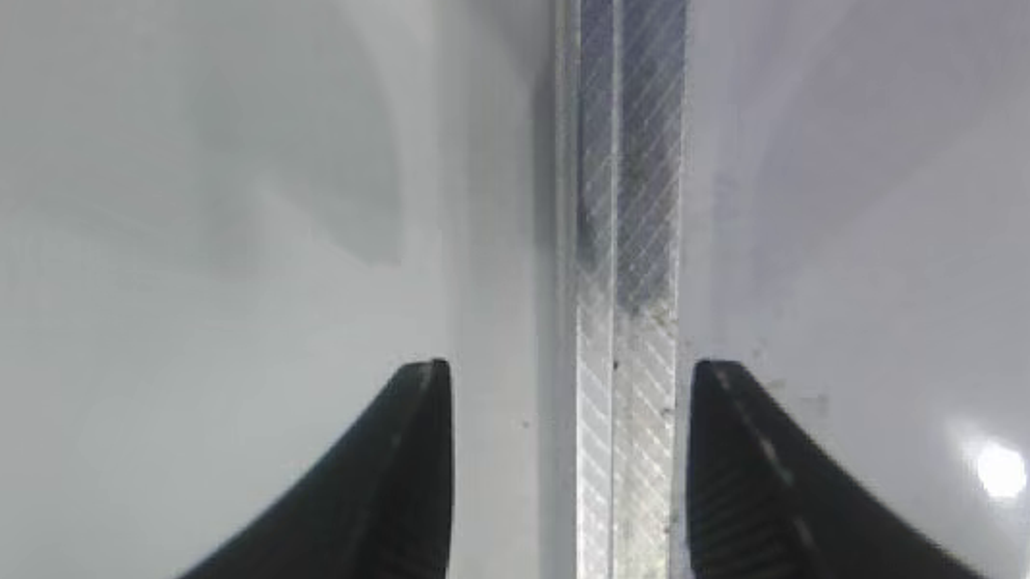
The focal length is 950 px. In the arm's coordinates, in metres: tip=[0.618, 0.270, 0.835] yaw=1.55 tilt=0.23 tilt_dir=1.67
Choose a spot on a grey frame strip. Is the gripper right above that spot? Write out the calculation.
Grey frame strip: pixel (623, 136)
Spot straight below the gripper: (516, 306)
Gap right in the image ≈ 0.016 m
Gap up in the image ≈ 0.030 m
Image right, in the arm's axes = (cos(yaw), sin(yaw)) = (cos(1.55), sin(1.55)) = (0.021, 1.000)
Image up, in the arm's axes = (-sin(yaw), cos(yaw)) = (-1.000, 0.021)
Move = gap right × image right + gap up × image up = 0.016 × (0.021, 1.000) + 0.030 × (-1.000, 0.021) = (-0.030, 0.017) m
Target = tip + move = (0.618, 0.270) + (-0.030, 0.017) = (0.588, 0.287) m
Length of the move = √((-0.030)² + 0.017²) = 0.034 m
Lined up (within 0.02 m)? 0.034 ≥ 0.02, so no
